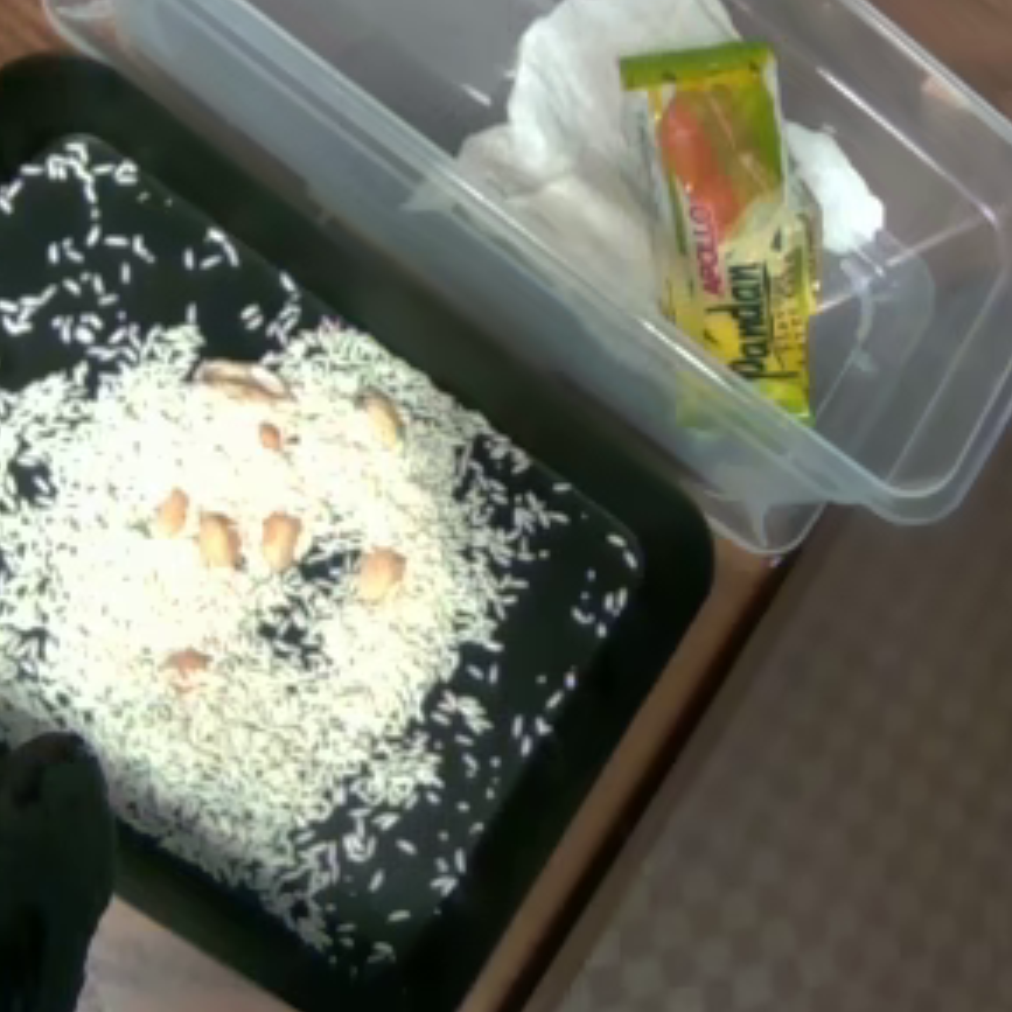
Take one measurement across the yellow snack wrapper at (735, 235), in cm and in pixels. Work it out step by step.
True span ≈ 5.4 cm
Endpoints: (657, 249), (813, 222)
Span in the image = √((813 − 657)² + (249 − 222)²) = 158 px
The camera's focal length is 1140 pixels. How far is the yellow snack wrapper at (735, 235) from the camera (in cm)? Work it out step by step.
Depth = focal length × true span / span in the image = 1140 × 5.4 / 158 = 39.0 cm
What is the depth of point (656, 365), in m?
0.348
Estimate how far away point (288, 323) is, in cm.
38.5
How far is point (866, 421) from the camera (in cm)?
41.2
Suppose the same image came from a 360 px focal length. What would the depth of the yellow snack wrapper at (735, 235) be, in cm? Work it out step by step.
Depth = focal length × true span / span in the image = 360 × 5.4 / 158 = 12.3 cm
